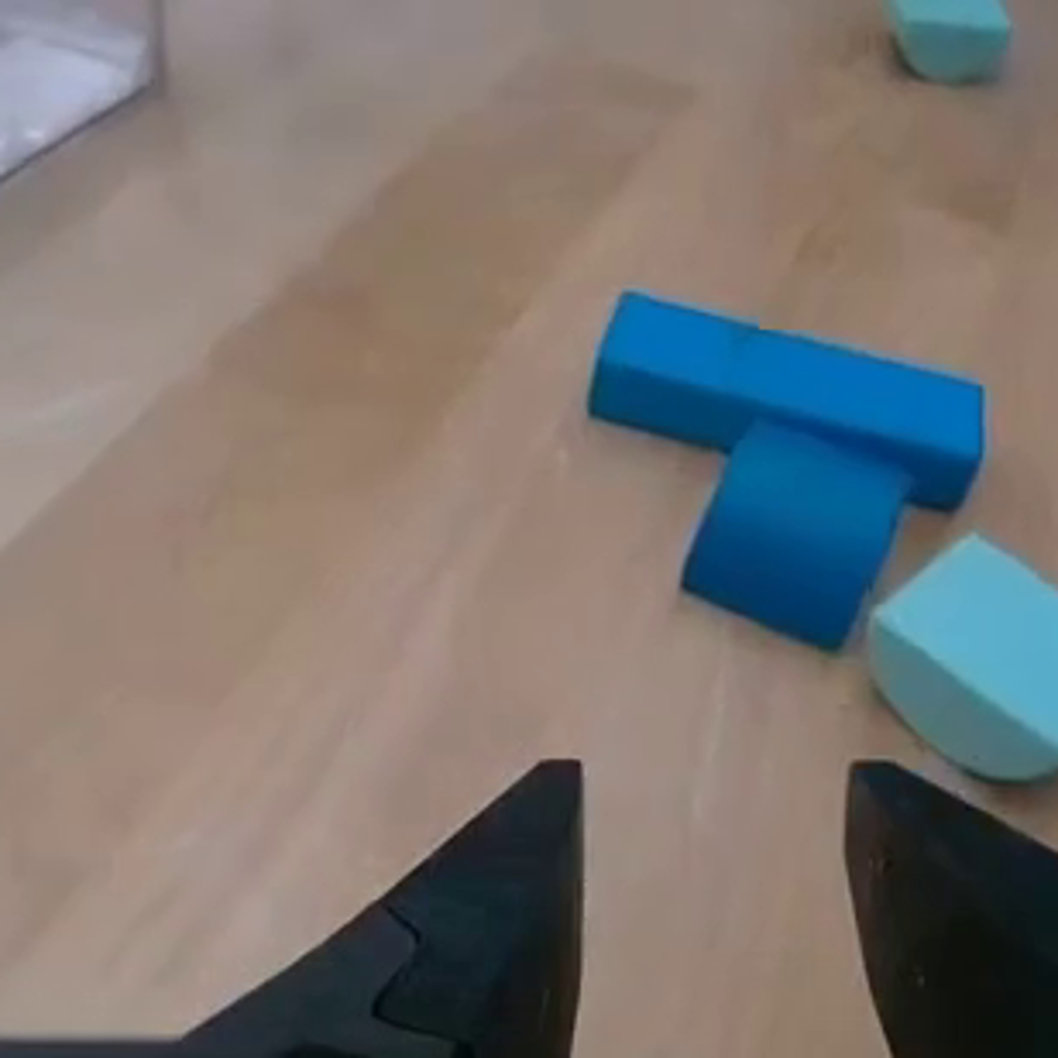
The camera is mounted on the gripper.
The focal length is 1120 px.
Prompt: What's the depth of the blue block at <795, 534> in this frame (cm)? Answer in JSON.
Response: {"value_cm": 18.3}

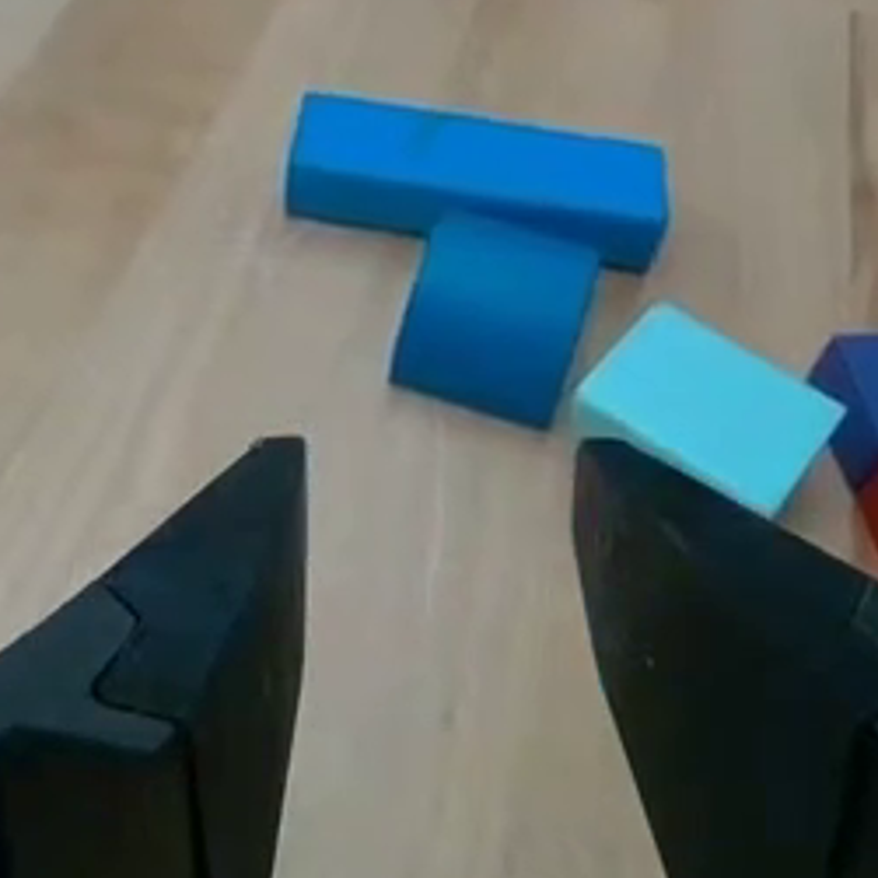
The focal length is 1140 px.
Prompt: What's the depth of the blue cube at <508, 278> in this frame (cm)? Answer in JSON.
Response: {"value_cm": 20.0}

